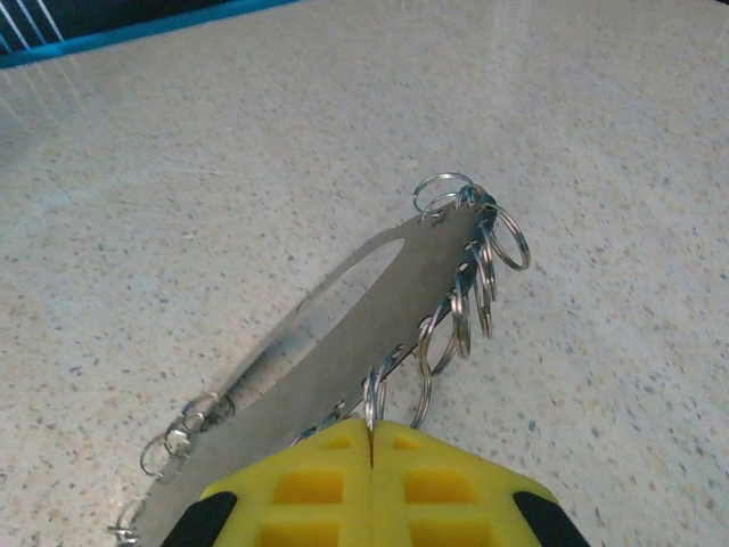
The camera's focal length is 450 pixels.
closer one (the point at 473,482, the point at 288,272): The point at 473,482.
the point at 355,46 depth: 43.6 centimeters.
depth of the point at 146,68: 43.1 centimeters.
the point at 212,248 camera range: 27.2 centimeters.
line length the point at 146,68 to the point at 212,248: 27.3 centimeters.
